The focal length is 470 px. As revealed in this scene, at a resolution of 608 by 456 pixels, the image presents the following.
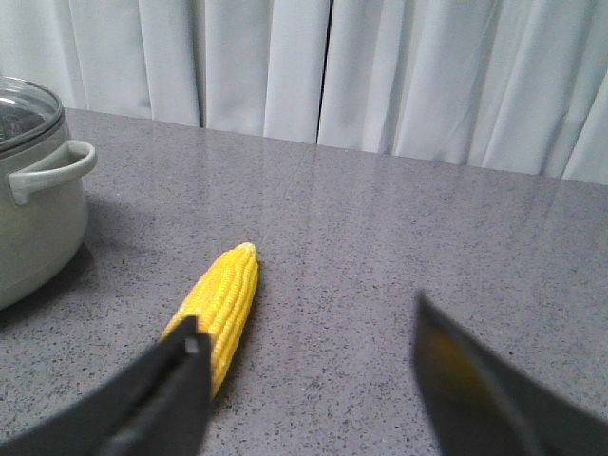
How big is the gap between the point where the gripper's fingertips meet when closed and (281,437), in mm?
219

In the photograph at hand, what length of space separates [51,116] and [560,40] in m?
0.621

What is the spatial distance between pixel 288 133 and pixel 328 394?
51.2 centimetres

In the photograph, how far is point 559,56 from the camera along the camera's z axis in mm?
640

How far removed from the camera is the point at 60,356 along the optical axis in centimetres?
34.7

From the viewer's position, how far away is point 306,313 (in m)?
0.409

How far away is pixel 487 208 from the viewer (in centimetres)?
61.7

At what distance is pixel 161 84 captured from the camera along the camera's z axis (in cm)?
76.6

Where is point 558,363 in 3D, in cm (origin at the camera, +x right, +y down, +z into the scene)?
(20.9, 11.9, 38.4)

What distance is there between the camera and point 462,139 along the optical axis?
0.724 m

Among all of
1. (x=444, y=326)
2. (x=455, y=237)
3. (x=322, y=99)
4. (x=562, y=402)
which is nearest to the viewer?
(x=562, y=402)

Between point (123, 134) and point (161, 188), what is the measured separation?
0.648ft

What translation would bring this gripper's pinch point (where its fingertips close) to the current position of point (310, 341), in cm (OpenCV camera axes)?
(0.4, 6.9, 26.5)

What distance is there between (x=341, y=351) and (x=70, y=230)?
9.79 inches

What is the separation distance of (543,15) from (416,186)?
27.4 cm

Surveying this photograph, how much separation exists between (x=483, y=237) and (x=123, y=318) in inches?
15.68

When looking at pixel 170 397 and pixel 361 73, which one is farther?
pixel 361 73

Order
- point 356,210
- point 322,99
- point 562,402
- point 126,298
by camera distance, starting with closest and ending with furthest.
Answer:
point 562,402
point 126,298
point 356,210
point 322,99

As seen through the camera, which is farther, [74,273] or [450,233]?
[450,233]

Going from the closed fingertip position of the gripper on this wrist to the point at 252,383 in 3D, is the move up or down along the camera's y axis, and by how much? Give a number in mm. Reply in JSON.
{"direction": "down", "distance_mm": 88}

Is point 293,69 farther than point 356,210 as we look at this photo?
Yes

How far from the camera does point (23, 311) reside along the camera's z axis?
1.262 ft

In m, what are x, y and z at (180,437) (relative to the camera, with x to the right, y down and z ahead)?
(-0.017, 0.031, 0.066)

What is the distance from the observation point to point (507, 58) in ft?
2.167

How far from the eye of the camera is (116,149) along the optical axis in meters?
0.681

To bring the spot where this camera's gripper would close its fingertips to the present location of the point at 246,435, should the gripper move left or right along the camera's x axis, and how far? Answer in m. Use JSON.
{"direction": "left", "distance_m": 0.038}

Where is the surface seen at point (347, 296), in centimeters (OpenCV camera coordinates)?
(4.3, 7.4, 43.5)
